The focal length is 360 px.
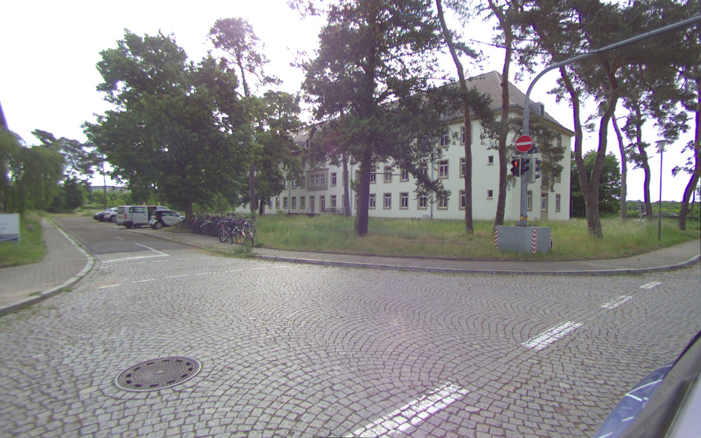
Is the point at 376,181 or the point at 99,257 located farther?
the point at 376,181

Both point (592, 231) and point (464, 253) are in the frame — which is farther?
point (592, 231)

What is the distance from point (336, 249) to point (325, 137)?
3.84 metres

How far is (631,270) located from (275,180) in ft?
169

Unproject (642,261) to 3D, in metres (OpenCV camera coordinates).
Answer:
(9.96, 1.49, 12.16)

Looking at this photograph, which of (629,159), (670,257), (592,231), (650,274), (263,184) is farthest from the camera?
(263,184)

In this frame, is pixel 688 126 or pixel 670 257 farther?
pixel 688 126

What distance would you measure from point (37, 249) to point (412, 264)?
39.8ft

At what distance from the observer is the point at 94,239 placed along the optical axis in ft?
59.9

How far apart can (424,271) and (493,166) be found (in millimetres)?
31537

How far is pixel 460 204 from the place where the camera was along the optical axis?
4082 cm

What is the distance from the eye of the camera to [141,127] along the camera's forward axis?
77.6 feet

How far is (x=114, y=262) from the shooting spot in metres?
10.7

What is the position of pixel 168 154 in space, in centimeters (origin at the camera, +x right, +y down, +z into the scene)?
(-1212, -398, 2484)

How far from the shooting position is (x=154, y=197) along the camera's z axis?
2401 cm

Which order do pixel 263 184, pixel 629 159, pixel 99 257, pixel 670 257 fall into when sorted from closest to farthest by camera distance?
pixel 99 257, pixel 670 257, pixel 629 159, pixel 263 184

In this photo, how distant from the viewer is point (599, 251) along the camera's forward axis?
13.5 metres

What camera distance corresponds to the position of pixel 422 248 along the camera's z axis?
13025 mm

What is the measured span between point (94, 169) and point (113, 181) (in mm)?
38165

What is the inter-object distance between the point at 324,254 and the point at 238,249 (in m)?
3.24

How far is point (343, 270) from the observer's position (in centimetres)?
948

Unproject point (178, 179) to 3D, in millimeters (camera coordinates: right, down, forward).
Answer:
(-10856, -2229, 23493)

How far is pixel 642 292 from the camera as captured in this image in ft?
23.5
